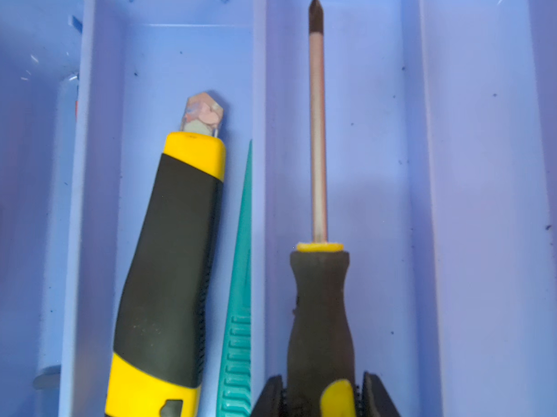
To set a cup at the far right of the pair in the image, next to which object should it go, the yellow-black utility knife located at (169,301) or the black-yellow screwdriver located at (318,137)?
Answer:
The black-yellow screwdriver.
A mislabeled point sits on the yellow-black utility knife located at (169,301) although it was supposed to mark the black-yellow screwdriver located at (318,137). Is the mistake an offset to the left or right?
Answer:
Left.
